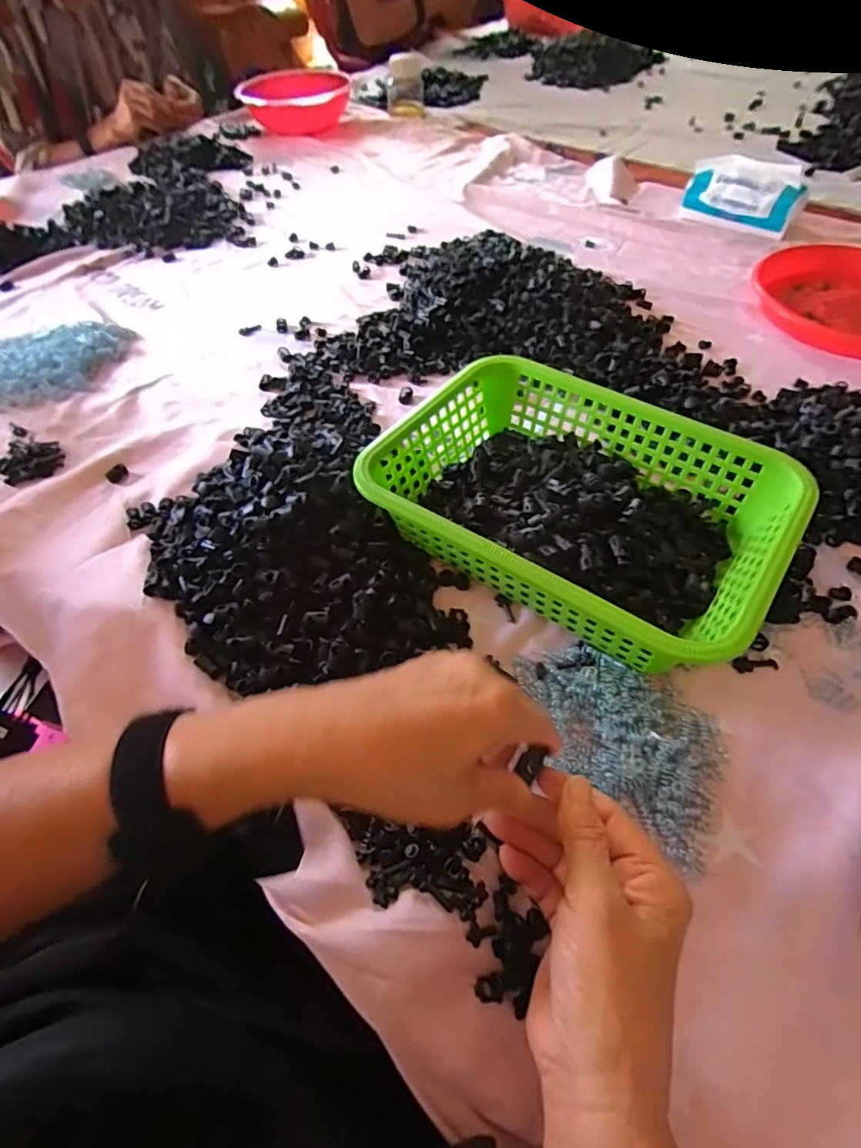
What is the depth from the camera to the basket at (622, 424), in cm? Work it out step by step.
Edges: (364, 448), (753, 643)
True size across the line of sight ≈ 35.4 cm
Size in pixels = √((753 − 364)² + (643 − 448)²) = 435 px
Focal length ≈ 540 px
Distance from the camera = focal length × true size / size in pixels = 540 × 35.4 / 435 = 43.9 cm
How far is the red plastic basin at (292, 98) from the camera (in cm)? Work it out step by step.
Edges: (234, 92), (350, 92)
True size across the line of sight ≈ 24.6 cm
Size in pixels = 350 − 234 = 116 px
Distance from the camera = focal length × true size / size in pixels = 540 × 24.6 / 116 = 114.5 cm
